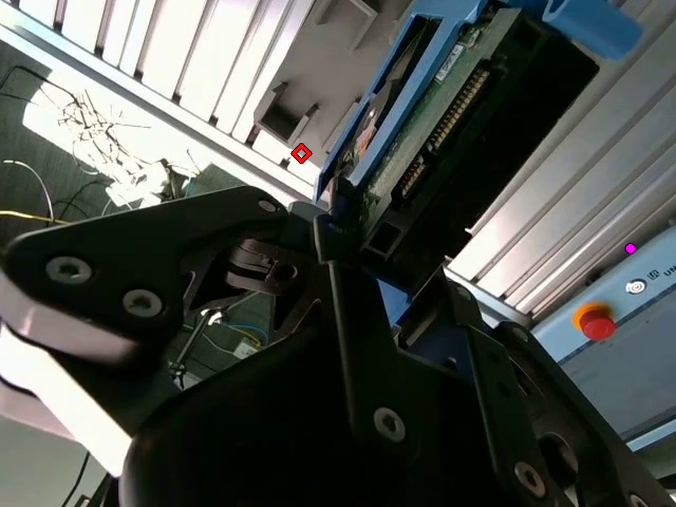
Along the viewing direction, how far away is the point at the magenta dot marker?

About 41.7 cm.

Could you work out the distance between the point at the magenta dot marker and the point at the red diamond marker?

About 34.2 cm.

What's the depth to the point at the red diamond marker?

About 40.1 cm.

